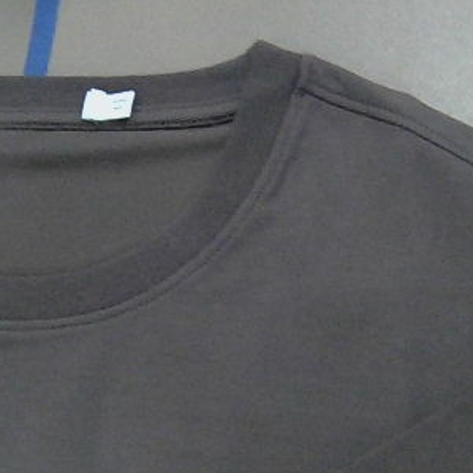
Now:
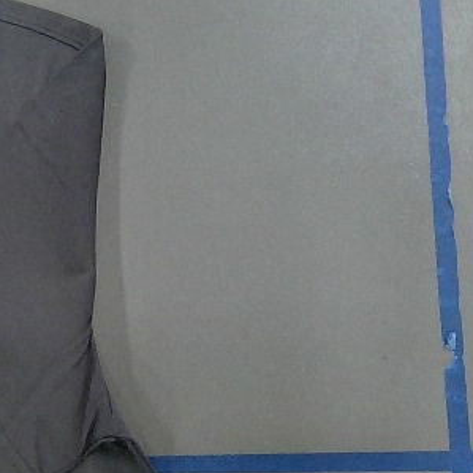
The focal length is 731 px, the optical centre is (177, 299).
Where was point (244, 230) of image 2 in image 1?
out of view
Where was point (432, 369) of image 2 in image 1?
out of view
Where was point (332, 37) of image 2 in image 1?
out of view
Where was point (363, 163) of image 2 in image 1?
out of view
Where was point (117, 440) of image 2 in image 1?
out of view
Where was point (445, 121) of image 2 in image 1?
out of view
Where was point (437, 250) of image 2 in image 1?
out of view
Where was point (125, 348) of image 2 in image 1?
out of view
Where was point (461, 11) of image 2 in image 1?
out of view
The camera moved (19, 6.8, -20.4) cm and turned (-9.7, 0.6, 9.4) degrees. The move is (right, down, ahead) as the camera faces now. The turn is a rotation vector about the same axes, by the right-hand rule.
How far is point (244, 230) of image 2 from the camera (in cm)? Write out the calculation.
In image 1: out of view, so can't triangulate
Estimated depth ≈ 39.5 cm
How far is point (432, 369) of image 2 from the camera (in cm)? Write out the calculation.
In image 1: out of view, so can't triangulate
Estimated depth ≈ 36.9 cm
